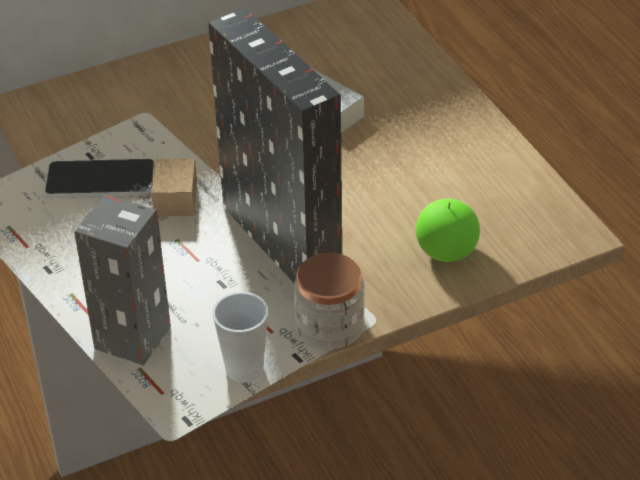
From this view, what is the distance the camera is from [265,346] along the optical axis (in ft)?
6.469

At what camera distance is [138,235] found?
1.831 metres

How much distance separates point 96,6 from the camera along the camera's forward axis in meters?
2.335

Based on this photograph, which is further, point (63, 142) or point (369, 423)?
point (369, 423)

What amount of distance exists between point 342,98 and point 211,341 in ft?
1.551

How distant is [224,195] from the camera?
213.8 cm

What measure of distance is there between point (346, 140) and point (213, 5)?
343 mm

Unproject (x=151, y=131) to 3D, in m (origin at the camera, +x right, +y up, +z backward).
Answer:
(-0.244, 0.157, -2.284)

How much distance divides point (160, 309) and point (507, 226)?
494 millimetres

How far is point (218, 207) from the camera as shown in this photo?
2162 mm

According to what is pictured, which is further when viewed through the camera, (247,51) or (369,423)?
(369,423)

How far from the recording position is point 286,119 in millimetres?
1865

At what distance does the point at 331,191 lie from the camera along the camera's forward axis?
1933 mm

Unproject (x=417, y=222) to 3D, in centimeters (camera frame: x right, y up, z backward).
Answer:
(12.8, 2.3, -205.9)

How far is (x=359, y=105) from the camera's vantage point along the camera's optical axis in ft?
7.468

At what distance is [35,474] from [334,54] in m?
1.076

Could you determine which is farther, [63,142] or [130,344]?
[63,142]
